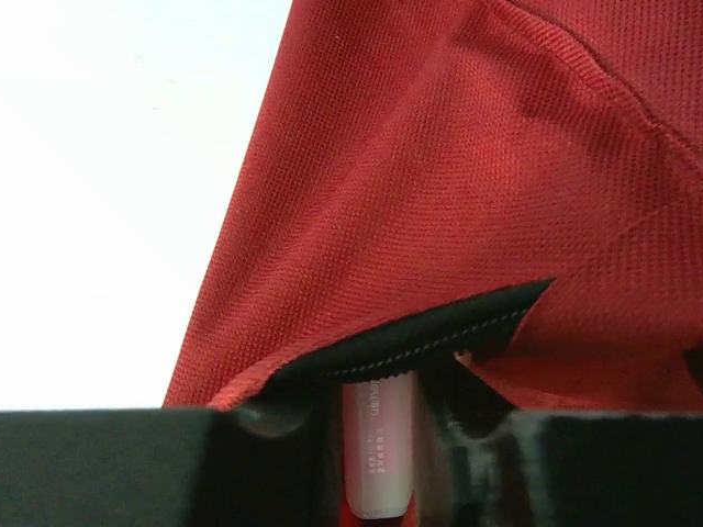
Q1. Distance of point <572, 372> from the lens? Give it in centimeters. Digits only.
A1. 9.1

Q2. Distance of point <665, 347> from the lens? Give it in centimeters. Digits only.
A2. 8.1

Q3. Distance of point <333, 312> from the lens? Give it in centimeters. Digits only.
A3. 10.3

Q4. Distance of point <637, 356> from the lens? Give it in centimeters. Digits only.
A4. 8.4

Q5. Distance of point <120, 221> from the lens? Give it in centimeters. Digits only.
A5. 41.2

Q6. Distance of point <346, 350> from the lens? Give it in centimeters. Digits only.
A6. 8.8

